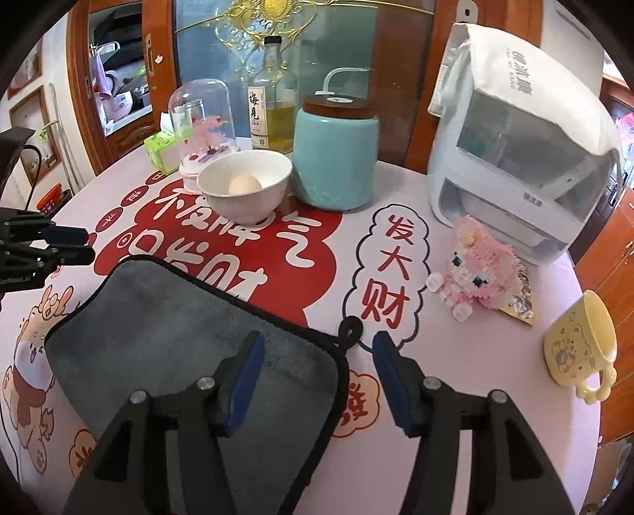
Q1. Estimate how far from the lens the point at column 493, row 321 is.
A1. 21.3 cm

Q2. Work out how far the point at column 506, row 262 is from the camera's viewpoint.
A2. 16.5 cm

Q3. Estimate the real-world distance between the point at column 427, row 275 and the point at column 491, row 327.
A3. 9.6 cm

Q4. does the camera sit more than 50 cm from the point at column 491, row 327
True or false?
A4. false

